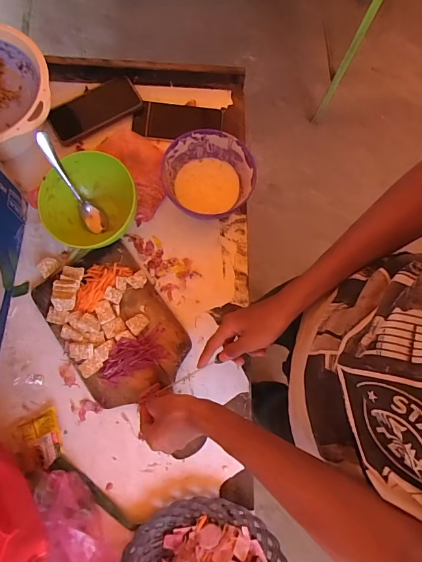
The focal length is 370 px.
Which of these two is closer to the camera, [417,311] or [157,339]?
[417,311]

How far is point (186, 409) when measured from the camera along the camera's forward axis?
450 mm

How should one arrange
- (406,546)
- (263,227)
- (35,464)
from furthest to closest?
(263,227)
(35,464)
(406,546)

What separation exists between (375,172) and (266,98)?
55.8 cm

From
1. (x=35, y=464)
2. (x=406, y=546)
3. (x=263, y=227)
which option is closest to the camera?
(x=406, y=546)

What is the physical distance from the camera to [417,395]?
26.3cm

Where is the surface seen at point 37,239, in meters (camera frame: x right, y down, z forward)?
(-0.291, -0.070, 0.627)

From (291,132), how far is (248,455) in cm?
143.9

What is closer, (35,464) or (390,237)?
(390,237)

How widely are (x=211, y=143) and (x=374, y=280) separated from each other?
0.394 metres

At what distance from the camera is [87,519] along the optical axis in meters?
0.502

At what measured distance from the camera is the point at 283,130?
60.18 inches

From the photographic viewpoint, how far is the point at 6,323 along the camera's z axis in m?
0.594

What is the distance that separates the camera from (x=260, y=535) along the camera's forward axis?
528mm

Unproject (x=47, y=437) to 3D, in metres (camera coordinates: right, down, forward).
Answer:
(-0.233, 0.223, 0.535)

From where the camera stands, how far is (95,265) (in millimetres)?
609

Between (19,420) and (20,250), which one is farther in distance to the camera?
(20,250)

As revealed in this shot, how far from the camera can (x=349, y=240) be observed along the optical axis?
16.25 inches

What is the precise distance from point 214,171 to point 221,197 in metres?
0.052

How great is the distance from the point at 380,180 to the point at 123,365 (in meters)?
1.430

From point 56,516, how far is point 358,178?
1543 millimetres

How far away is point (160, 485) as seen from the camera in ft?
1.786

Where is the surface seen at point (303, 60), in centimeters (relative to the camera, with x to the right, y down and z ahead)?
(37.6, -89.8, 152.2)
